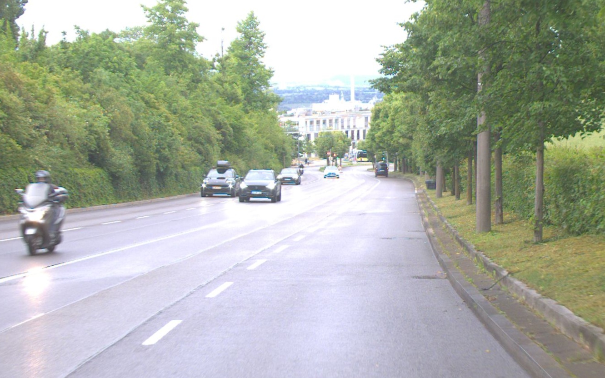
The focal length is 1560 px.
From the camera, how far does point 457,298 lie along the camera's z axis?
65.1 feet

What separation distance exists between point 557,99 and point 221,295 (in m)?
7.53

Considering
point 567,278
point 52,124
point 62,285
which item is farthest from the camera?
point 52,124

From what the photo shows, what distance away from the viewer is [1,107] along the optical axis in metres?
49.7

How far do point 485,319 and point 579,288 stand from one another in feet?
4.22

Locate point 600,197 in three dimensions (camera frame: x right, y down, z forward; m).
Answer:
(4.61, 0.14, 24.07)

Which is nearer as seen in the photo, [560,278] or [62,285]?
[560,278]

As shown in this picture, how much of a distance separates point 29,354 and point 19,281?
351 inches

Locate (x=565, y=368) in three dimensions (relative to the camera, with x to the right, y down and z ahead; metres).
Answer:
(1.96, 1.33, 11.57)

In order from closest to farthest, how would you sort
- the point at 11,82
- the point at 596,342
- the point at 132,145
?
the point at 596,342, the point at 11,82, the point at 132,145

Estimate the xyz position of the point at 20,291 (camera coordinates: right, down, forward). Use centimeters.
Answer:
(-369, 133, 2038)

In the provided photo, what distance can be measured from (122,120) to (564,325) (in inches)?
2225

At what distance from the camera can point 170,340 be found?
14635 mm

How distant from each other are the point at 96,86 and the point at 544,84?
5037 centimetres

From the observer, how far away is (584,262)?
19.0m

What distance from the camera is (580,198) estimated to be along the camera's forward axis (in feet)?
85.8

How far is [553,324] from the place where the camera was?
48.4 feet

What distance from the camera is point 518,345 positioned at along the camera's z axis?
13.5 meters

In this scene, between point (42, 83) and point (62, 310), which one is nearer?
point (62, 310)

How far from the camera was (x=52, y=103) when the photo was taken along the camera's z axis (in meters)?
58.9

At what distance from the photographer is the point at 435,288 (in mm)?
21642

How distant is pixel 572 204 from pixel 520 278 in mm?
8910
